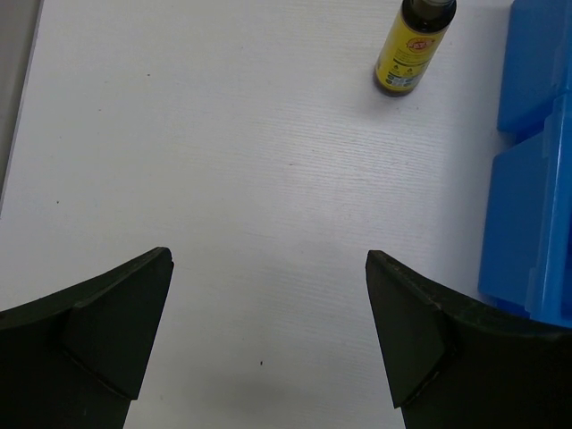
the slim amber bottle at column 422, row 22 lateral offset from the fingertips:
10 cm right
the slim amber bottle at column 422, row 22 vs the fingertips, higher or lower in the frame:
higher
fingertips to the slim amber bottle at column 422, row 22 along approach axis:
17 cm
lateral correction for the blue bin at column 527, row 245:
18 cm right
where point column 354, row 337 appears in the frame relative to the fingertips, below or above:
below
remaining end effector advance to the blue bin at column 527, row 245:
6 cm
